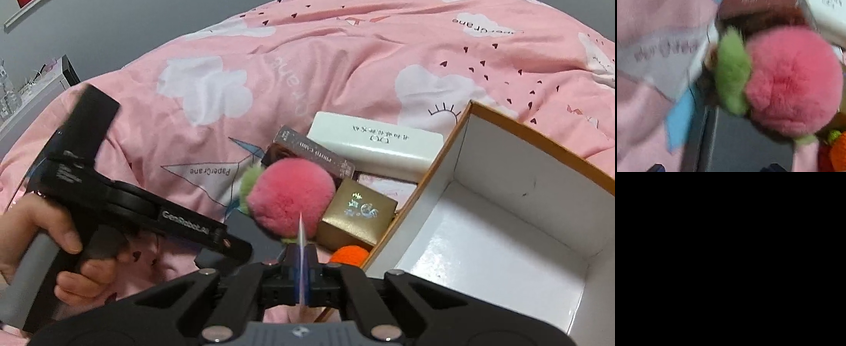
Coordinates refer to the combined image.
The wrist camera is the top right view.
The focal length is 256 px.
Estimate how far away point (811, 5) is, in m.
0.21
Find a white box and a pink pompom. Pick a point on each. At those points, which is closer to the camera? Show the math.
White box: pixel (829, 4), depth ≈ 22.9 cm
Pink pompom: pixel (791, 83), depth ≈ 14.8 cm
Comparison: 14.8 < 22.9
Closer to the camera: pink pompom
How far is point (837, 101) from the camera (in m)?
0.16
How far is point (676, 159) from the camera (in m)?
0.17
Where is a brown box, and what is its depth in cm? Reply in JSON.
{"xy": [761, 0], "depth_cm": 15.6}
